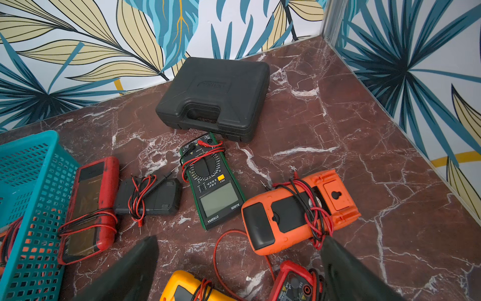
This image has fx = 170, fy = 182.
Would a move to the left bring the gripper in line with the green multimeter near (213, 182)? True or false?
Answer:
true
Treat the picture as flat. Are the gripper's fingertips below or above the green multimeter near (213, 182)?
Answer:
below
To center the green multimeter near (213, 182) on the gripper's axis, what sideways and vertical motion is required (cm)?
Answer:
left: 4.6 cm / down: 10.8 cm
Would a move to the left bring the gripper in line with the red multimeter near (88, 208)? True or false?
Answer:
true
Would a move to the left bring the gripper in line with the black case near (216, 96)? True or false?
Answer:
true
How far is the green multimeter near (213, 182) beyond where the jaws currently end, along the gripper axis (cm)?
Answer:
19.5 cm
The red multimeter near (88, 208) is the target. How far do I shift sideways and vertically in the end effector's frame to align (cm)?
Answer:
left: 28.7 cm / down: 15.5 cm
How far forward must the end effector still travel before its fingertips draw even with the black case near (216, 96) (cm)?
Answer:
31.7 cm
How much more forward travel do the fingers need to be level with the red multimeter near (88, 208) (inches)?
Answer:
7.0 in
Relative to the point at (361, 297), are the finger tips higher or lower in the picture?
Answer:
higher
